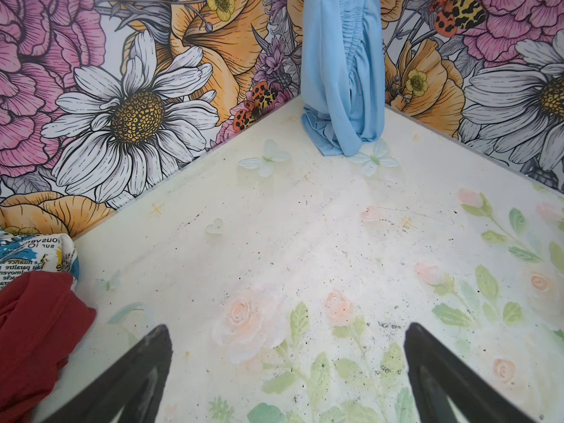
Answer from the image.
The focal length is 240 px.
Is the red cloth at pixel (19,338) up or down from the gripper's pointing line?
down
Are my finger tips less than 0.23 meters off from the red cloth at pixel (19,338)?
no
